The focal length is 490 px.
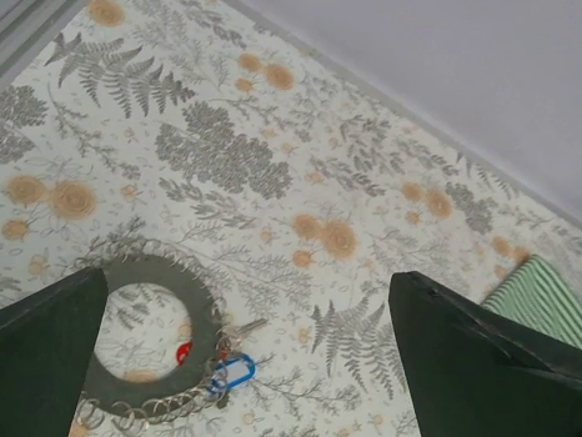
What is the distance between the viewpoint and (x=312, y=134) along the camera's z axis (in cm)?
59.3

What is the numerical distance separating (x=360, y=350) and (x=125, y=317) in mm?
236

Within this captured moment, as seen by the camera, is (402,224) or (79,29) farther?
(402,224)

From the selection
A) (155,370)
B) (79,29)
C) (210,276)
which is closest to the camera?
(155,370)

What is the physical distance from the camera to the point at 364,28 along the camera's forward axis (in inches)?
24.99

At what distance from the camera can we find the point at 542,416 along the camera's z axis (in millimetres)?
76

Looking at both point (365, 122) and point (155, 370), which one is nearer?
point (155, 370)

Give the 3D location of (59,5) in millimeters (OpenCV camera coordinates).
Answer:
(-255, -234, 514)

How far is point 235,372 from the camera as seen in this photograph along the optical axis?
42.9cm

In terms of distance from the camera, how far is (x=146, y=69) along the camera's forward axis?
52.4cm

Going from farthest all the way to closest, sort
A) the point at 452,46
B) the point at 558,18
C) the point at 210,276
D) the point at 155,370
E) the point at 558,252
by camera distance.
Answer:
the point at 558,252, the point at 452,46, the point at 558,18, the point at 210,276, the point at 155,370

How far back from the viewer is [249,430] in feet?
1.36

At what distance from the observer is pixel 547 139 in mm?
685

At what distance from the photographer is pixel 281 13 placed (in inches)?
25.53

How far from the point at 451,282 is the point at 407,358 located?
478mm

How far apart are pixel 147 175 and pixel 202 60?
0.17m

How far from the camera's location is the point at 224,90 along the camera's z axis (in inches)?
22.04

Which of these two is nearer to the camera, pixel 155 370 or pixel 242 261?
pixel 155 370

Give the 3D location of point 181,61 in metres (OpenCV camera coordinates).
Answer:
(-0.126, -0.180, 0.550)

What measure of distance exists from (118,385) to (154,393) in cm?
3.0

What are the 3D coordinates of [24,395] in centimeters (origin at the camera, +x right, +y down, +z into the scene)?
(-5.4, 3.6, 9.5)

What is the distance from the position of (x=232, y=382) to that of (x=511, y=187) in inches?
20.16

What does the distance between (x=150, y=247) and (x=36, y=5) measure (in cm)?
30.5
